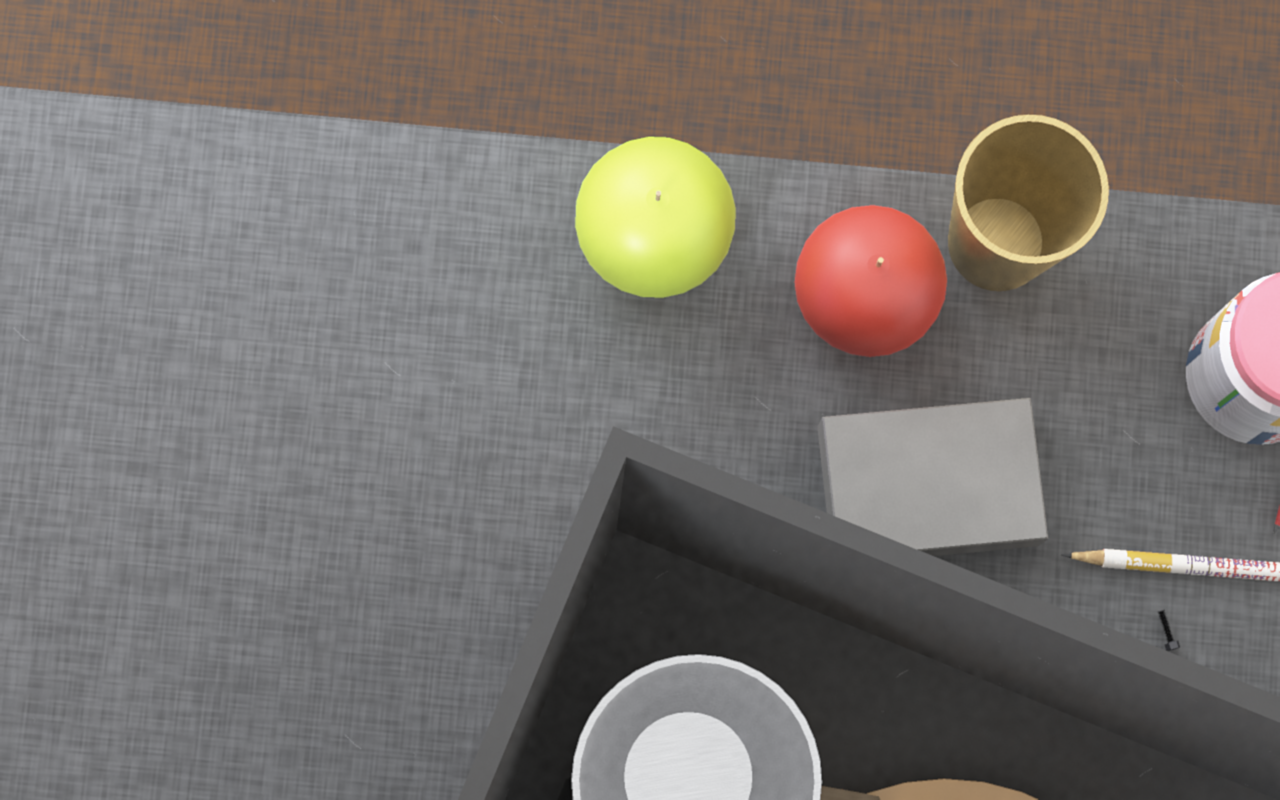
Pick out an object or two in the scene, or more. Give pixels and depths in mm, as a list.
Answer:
- box (938,475): 1311 mm
- cup (1024,201): 1355 mm

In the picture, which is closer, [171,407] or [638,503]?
[638,503]

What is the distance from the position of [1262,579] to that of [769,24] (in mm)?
1106

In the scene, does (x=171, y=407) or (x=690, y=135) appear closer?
(x=171, y=407)

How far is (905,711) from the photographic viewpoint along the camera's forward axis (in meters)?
1.316

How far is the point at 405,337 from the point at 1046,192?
1.039 ft

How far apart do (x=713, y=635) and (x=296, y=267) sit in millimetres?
270

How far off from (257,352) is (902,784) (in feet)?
1.218

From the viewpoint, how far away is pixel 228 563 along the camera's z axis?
132.3cm

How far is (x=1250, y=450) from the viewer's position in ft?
4.417

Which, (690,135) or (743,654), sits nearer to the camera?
(743,654)

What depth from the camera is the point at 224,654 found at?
4.316 ft

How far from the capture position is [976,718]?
131.6 centimetres

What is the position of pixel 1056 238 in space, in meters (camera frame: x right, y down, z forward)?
(0.200, -0.077, 1.331)

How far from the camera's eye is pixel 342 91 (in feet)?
7.617

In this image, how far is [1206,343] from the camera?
4.285 ft

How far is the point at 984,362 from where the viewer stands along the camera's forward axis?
1.351 m

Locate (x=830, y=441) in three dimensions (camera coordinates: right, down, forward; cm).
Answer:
(9.0, 2.0, 131.3)
